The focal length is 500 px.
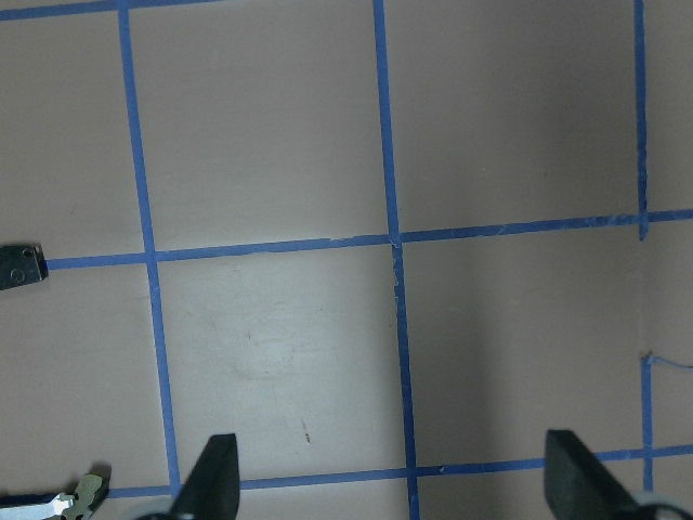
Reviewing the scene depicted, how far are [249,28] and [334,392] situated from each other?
36.3 cm

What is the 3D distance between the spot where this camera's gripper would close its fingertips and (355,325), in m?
0.34

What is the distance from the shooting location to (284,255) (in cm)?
49.5

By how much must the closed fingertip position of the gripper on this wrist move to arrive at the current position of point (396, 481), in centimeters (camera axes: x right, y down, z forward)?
(3.6, 16.8, 35.6)

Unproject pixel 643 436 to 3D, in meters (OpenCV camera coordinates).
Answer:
(0.300, 0.178, 0.511)

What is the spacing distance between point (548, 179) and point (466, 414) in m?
0.25

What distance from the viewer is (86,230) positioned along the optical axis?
19.40 inches

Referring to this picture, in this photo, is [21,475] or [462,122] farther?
[21,475]

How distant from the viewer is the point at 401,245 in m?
0.49

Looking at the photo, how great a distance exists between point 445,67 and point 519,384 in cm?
31.9

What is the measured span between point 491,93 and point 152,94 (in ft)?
1.06

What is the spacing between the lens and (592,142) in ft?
1.59

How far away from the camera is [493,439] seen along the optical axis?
1.680 ft

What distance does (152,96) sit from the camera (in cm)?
48.0

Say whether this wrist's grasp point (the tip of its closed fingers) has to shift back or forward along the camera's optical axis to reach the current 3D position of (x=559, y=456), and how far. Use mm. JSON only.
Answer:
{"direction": "back", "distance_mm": 26}

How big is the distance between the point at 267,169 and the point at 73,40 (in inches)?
8.66

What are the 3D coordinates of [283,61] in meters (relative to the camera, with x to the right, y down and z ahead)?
(-0.063, -0.191, 0.477)

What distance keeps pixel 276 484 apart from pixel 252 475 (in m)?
0.03

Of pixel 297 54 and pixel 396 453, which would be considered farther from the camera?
pixel 396 453

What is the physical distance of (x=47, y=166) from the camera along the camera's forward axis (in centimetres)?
48.7

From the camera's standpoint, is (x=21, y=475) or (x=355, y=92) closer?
(x=355, y=92)

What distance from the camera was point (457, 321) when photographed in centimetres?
50.1

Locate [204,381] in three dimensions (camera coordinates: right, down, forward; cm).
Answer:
(-14.7, 12.1, 50.7)

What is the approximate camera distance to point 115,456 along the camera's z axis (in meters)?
0.51

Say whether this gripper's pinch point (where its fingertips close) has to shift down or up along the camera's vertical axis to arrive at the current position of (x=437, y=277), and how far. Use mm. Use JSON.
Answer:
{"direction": "up", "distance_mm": 42}
